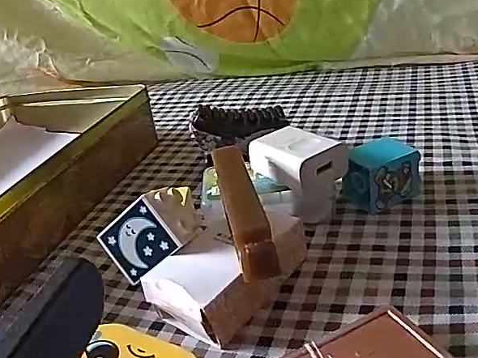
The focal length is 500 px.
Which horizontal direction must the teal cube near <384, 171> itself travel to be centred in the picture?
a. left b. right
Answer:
a
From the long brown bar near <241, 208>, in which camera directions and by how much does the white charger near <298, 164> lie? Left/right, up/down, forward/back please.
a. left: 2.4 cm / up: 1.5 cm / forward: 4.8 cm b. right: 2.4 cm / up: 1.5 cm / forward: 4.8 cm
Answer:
b
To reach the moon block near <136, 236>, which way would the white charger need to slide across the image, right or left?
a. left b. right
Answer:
a
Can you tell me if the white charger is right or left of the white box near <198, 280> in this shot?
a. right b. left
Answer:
a
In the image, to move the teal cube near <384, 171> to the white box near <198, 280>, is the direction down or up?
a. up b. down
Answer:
b
